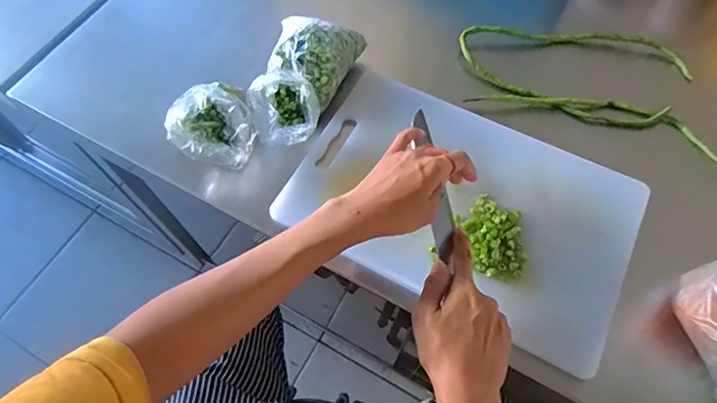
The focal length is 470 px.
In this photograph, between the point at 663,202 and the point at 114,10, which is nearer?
the point at 114,10

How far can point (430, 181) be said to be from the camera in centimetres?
39.6

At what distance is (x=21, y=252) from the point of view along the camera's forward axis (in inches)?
59.48

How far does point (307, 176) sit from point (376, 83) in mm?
155

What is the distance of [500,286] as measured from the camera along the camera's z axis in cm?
46.1

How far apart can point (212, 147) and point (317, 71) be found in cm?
14.6

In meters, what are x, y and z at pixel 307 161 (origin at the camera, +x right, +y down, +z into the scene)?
(-0.057, -0.045, 0.531)

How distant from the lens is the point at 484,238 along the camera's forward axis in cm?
47.9

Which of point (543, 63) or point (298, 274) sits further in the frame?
point (543, 63)

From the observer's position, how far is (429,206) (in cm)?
40.6

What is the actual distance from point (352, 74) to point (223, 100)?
0.584 ft

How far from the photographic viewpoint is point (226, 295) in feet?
1.143

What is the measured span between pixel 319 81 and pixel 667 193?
1.911 feet

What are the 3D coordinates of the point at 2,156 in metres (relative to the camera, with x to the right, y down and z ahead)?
(-1.254, -0.157, 1.663)

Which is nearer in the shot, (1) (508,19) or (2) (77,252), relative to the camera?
(1) (508,19)

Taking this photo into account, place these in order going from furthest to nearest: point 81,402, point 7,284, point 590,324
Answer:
point 7,284, point 590,324, point 81,402

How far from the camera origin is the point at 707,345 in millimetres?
406

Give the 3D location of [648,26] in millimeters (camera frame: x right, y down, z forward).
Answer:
(494, -298, 806)

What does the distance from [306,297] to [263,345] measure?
26.09 inches

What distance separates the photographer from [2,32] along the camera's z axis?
84.4 cm

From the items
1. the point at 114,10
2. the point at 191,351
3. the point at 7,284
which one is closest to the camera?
the point at 191,351

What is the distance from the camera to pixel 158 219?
149.4 cm

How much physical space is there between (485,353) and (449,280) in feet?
0.219
